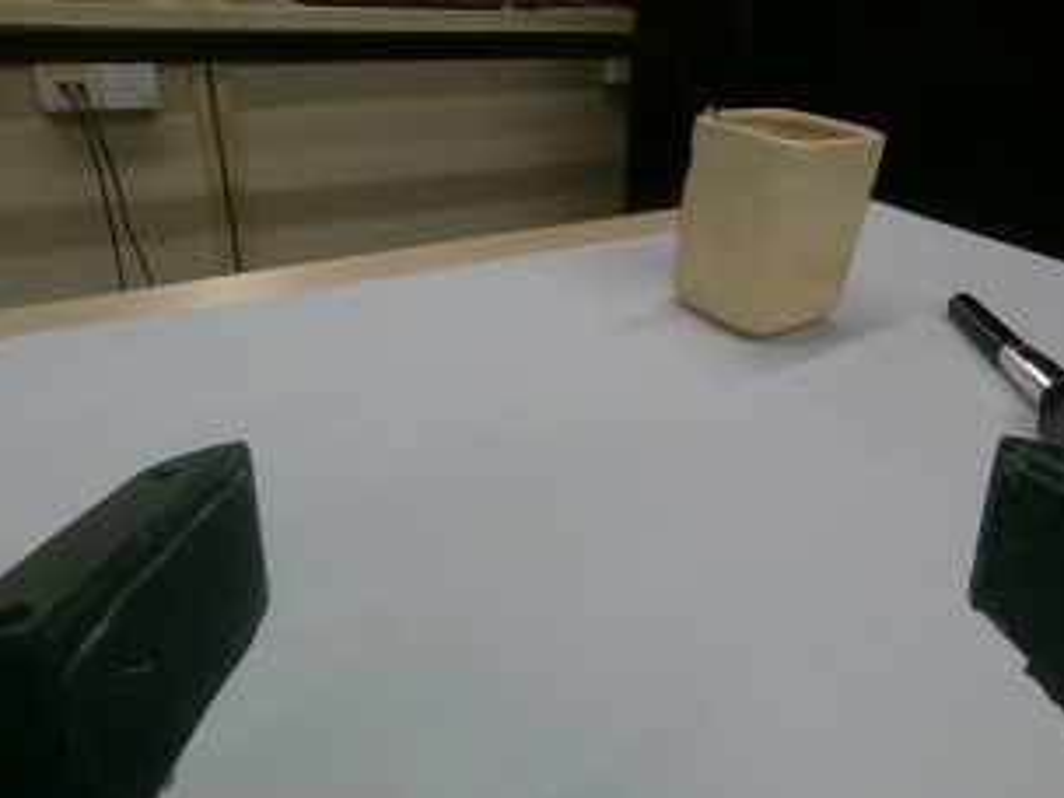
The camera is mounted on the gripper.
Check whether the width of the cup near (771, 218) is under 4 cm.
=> no
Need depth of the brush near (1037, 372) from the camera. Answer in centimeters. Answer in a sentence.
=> In this image, the depth of the brush near (1037, 372) is roughly 38.2 cm.
